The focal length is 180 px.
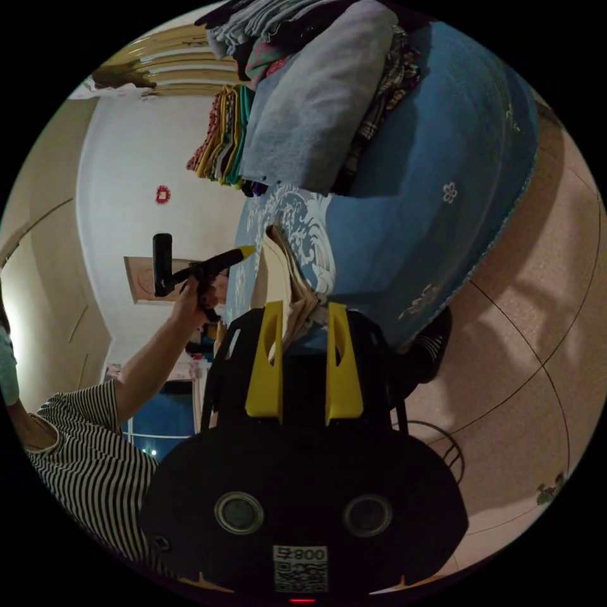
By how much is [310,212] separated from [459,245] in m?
0.24

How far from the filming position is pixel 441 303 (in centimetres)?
32.8

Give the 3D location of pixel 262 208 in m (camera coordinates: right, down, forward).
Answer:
(-0.146, -0.349, 0.546)

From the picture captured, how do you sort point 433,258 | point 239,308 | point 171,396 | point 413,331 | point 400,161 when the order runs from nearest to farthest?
1. point 400,161
2. point 433,258
3. point 413,331
4. point 239,308
5. point 171,396

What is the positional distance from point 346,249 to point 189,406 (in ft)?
14.32

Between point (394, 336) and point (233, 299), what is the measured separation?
37.42 inches

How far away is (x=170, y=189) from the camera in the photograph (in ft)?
6.07

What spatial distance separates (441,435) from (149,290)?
4442 millimetres

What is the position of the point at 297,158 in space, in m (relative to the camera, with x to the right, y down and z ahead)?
(-0.006, -0.128, 0.118)

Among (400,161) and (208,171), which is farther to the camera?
(208,171)

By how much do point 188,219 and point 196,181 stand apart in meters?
0.62

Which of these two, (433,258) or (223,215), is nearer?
(433,258)

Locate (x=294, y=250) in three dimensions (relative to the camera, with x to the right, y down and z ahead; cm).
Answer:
(-1.9, -10.5, 30.4)

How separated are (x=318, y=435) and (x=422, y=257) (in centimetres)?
23.5

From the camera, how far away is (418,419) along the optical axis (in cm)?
61.2

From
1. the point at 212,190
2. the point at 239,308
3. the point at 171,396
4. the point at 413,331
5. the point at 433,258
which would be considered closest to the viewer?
the point at 433,258

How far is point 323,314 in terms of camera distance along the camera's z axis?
0.26 m

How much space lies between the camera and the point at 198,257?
2.73 m

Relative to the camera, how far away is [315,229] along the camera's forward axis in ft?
0.77

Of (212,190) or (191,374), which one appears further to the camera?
(191,374)

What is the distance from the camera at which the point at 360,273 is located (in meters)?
0.21

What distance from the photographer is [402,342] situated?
0.41m

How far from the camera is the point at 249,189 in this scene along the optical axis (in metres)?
0.52
